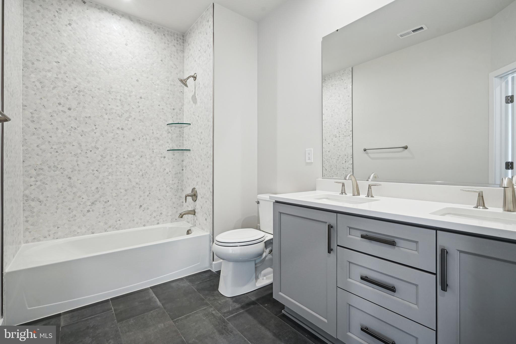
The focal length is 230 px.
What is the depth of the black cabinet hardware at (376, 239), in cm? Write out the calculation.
Opposite edges: (360, 236), (396, 244)
Physical span: about 17.0 cm
Span in pixels = sqrt((396 - 360)^2 + (244 - 236)^2) = 37 px
Depth = focal length * physical span / span in pixels = 230 * 17.0 / 37 = 105.7 cm
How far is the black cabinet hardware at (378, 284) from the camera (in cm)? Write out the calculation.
Opposite edges: (360, 276), (396, 290)
Physical span: about 17.9 cm
Span in pixels = sqrt((396 - 360)^2 + (290 - 276)^2) = 39 px
Depth = focal length * physical span / span in pixels = 230 * 17.9 / 39 = 105.6 cm
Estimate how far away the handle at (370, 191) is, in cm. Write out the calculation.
Opposite edges: (374, 183), (371, 197)
Physical span: about 9.8 cm
Span in pixels = sqrt((374 - 371)^2 + (197 - 183)^2) = 14 px
Depth = focal length * physical span / span in pixels = 230 * 9.8 / 14 = 161.0 cm
